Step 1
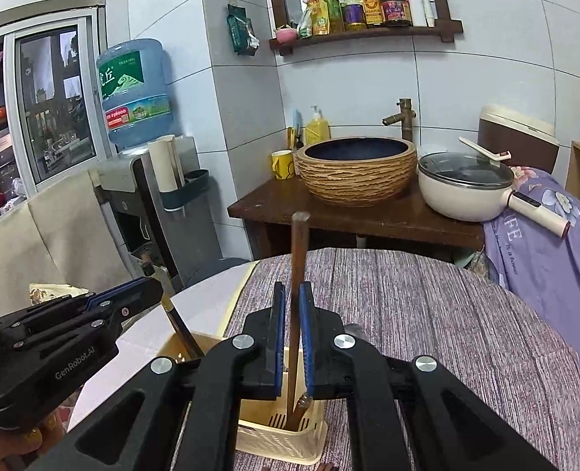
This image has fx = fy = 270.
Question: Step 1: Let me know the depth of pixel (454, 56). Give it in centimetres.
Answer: 65.0 centimeters

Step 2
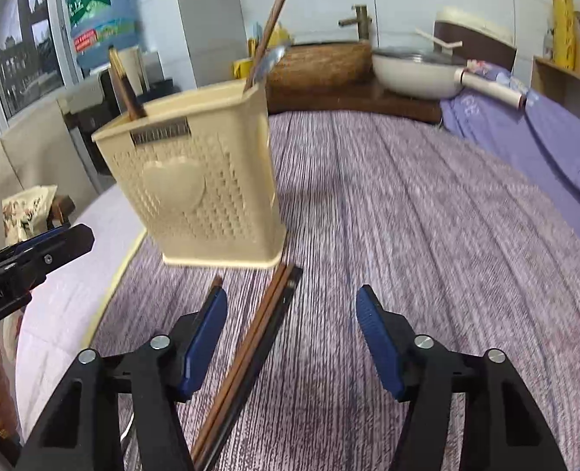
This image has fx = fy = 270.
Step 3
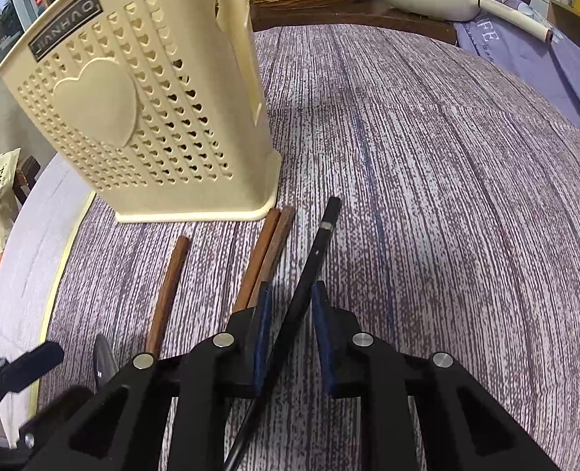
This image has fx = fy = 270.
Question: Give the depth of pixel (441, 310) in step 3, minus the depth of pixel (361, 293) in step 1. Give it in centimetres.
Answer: -33.1 centimeters

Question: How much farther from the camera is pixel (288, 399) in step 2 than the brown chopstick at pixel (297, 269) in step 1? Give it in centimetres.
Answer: 2.2 centimeters

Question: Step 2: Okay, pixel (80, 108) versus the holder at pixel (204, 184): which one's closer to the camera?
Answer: the holder at pixel (204, 184)

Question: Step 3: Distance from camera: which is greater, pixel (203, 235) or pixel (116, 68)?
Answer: pixel (203, 235)

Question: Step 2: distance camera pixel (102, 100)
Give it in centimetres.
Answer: 61.9 centimeters

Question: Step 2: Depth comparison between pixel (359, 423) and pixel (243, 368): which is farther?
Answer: pixel (243, 368)

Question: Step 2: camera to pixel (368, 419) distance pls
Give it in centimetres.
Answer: 13.7 centimeters

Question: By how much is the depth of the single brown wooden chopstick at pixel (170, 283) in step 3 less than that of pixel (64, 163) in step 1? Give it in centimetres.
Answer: 62.0 centimeters

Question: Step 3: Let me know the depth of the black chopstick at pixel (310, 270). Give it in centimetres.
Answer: 13.6 centimeters

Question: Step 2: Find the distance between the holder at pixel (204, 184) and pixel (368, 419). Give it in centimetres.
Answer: 19.9 centimeters

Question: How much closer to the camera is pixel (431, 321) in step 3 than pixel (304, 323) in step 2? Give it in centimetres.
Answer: 8.7 centimeters

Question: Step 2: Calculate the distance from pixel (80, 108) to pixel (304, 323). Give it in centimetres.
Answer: 106.3 centimeters

